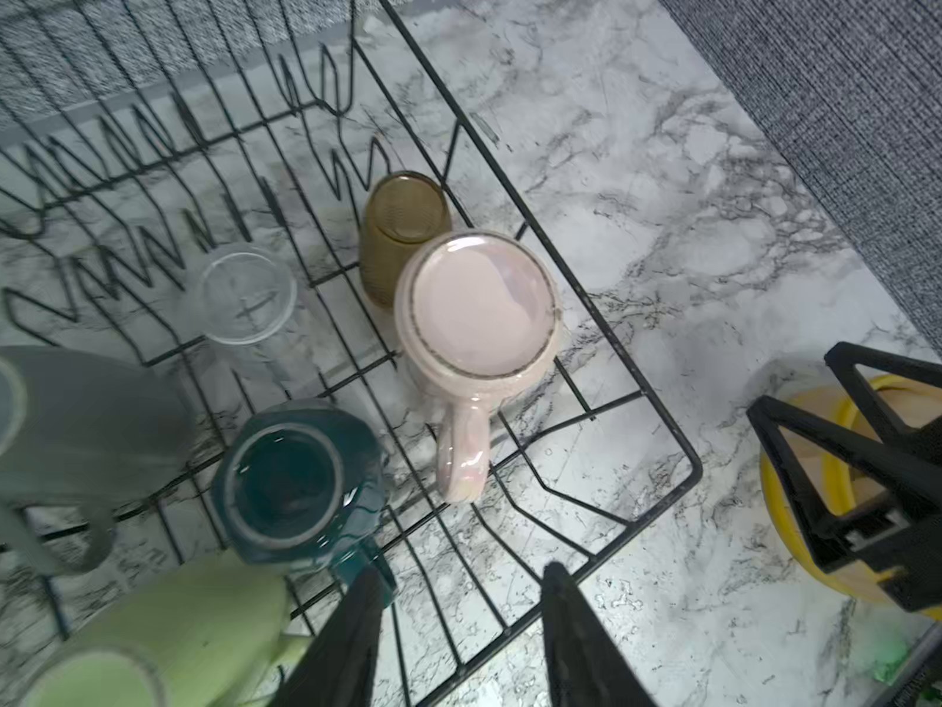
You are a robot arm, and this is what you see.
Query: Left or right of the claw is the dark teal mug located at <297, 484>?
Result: Left.
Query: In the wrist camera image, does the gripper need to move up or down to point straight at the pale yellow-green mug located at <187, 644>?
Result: Down.
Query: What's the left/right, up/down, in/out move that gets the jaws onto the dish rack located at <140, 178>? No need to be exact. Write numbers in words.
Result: Ten inches to the left, three inches up and twelve inches forward.
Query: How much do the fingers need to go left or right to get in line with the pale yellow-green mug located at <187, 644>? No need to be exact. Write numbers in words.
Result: Four inches to the left.
